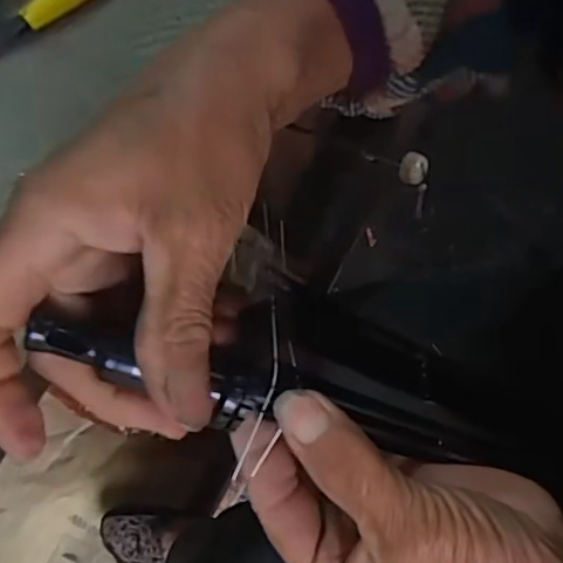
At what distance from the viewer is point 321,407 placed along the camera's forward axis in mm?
203

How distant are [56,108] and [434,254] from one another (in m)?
0.934

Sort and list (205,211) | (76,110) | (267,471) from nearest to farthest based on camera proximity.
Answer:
(205,211) < (267,471) < (76,110)

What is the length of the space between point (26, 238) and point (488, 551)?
0.516 ft

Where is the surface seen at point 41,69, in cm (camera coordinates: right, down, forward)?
(-12.1, -10.7, 34.9)

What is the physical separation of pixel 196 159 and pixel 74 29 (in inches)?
8.45

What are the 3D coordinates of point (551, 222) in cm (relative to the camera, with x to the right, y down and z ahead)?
(47.2, -10.2, 116.0)

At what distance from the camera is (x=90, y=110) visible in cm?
33.8

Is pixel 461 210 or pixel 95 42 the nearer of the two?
pixel 95 42

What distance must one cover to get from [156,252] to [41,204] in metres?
0.031

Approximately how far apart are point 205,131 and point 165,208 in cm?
2.4

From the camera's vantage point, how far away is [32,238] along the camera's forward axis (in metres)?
0.177

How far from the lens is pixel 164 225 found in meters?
0.182

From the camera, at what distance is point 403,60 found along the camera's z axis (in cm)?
23.8

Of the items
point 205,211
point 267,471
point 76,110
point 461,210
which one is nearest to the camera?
point 205,211

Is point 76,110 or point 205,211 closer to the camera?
point 205,211

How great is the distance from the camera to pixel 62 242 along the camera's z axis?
7.05 inches

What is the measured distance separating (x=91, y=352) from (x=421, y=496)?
0.106 metres

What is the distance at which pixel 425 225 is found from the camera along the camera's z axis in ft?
3.890

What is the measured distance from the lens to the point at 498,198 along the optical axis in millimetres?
1165

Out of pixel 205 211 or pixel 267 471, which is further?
pixel 267 471

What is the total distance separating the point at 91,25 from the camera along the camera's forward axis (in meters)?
0.357

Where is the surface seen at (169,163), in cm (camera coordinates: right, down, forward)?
(-3.0, -3.1, 18.2)
